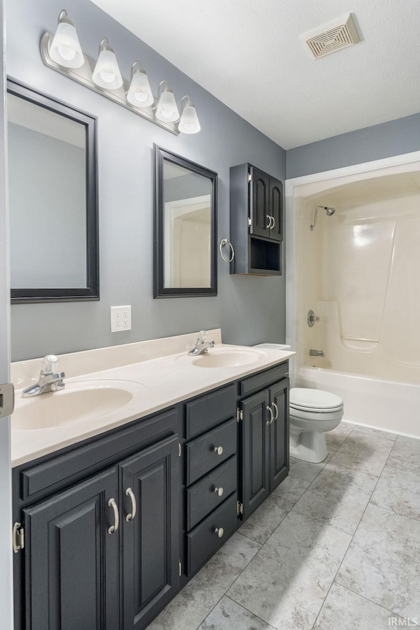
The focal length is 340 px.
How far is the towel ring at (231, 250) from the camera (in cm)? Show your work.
Endpoints: (224, 238), (229, 263)
Physical size ≈ 17.7 cm
Size in pixels = √((229 - 224)² + (263 - 238)²) = 25 px
Depth = focal length × physical size / size in pixels = 340 × 17.7 / 25 = 240.7 cm
